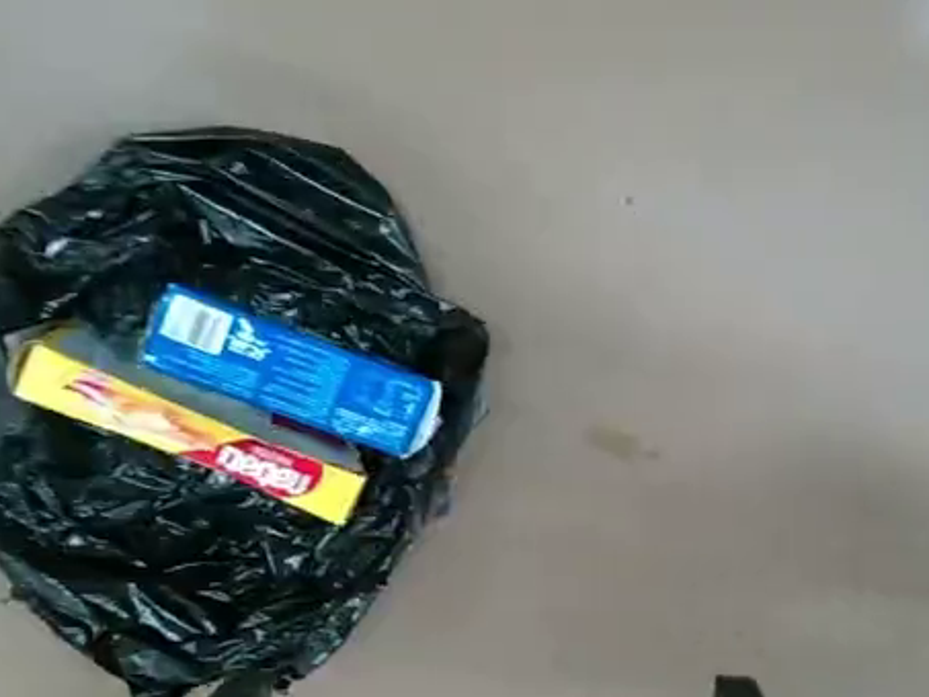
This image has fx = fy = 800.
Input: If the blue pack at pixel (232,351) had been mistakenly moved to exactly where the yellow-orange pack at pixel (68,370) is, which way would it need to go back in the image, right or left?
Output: Right
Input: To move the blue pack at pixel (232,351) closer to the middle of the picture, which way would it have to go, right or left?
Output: Right
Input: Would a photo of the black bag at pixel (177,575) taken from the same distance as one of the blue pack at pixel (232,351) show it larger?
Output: Yes
